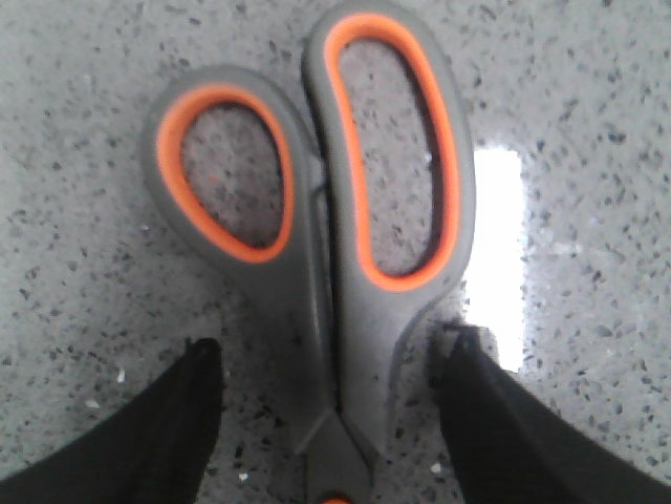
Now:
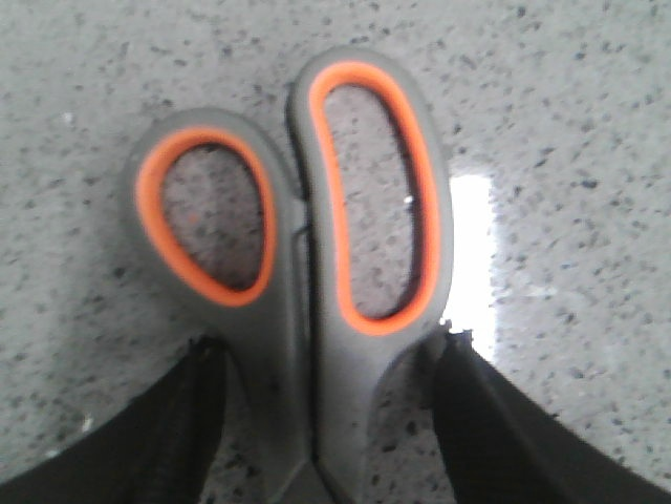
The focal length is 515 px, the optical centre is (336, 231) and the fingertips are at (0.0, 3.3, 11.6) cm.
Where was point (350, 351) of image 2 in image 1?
[371, 307]
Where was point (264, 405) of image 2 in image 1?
[288, 358]
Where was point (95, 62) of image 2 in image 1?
[112, 23]
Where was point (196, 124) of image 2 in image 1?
[212, 82]
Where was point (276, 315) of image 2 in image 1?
[297, 271]
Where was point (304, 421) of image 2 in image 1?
[327, 374]
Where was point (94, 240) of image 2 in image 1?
[120, 201]
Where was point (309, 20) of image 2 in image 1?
out of view
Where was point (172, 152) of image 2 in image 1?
[190, 112]
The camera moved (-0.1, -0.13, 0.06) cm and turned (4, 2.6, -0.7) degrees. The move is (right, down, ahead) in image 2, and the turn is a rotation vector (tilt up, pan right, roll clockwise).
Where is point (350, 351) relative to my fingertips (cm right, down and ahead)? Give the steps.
Match in image 1: (371, 307)
Lens distortion: small
Without the rotation = (371, 307) rotated by (-4, -2.6, 0.7) degrees = (347, 344)
Parallax in y = 344 - 351 = -7 px, too small to triangulate
Depth by eye ≈ 11.7 cm
Right of the camera = (x - centre x) · depth / focal length = (350 - 336) · 11.7 / 515 = 0.3 cm
Down from the camera = (y - centre y) · depth / focal length = (351 - 231) · 11.7 / 515 = 2.7 cm
From the fingertips = (right, down, depth) - fingertips = (0.3, 2.7, 11.7) - (0.0, 3.3, 11.6) = (0.3, -0.6, 0.1) cm
Would the fingertips close on that exact spot? yes
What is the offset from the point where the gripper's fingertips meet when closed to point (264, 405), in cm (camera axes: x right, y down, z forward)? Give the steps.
Match in image 1: (288, 358)
Lens distortion: small
Without the rotation = (288, 358) rotated by (-4, -2.6, 0.7) degrees = (261, 397)
Parallax in y = 397 - 405 = -8 px, too small to triangulate
Depth by eye ≈ 11.7 cm
Right of the camera = (x - centre x) · depth / focal length = (264 - 336) · 11.7 / 515 = -1.6 cm
Down from the camera = (y - centre y) · depth / focal length = (405 - 231) · 11.7 / 515 = 4.0 cm
From the fingertips = (right, down, depth) - fingertips = (-1.6, 4.0, 11.7) - (0.0, 3.3, 11.6) = (-1.6, 0.7, 0.1) cm
Would the fingertips close on that exact spot? yes
